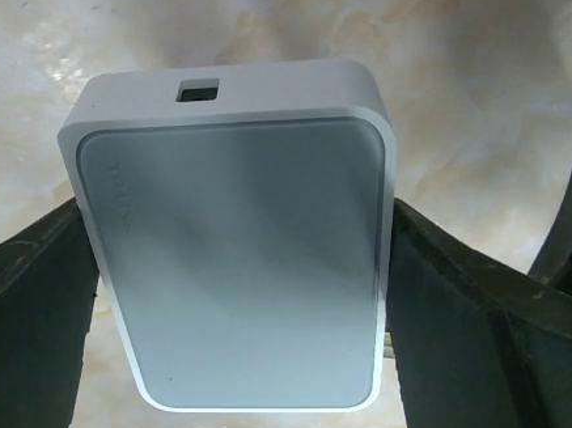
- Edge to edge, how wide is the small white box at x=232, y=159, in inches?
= 2.6
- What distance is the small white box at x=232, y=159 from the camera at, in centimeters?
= 11.1
